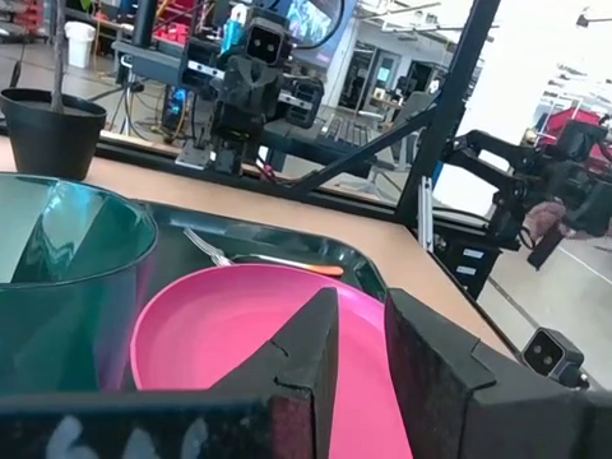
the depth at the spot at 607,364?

271.8 centimetres

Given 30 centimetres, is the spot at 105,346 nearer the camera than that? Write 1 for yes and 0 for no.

1

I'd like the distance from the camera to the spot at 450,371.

6.2 centimetres

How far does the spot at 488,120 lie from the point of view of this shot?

454.4 centimetres

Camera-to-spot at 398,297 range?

9.7 centimetres

